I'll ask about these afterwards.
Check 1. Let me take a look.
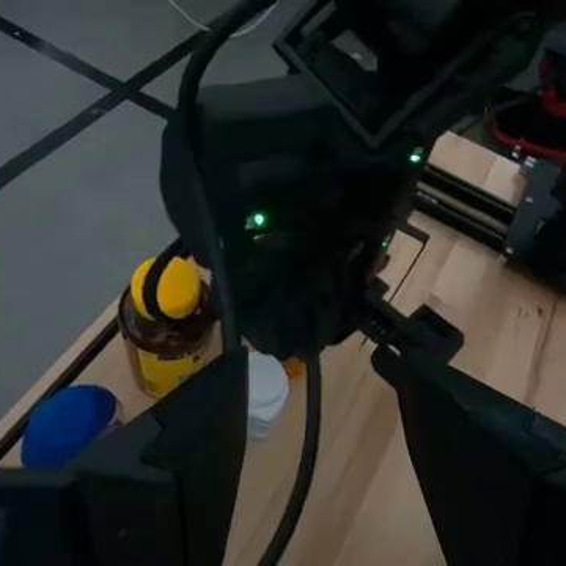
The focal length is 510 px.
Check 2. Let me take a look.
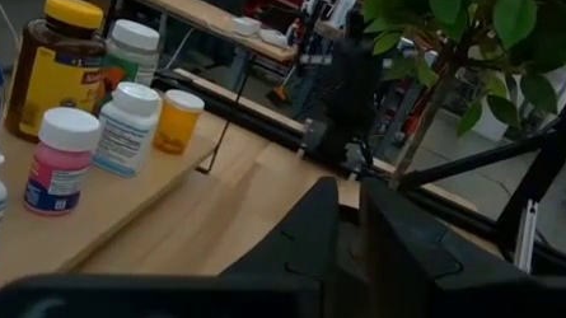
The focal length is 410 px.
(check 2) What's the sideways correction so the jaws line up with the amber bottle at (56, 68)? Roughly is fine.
left: 10 in
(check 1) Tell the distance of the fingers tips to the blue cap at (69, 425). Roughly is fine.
11 in
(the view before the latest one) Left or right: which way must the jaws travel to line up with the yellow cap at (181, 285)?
left
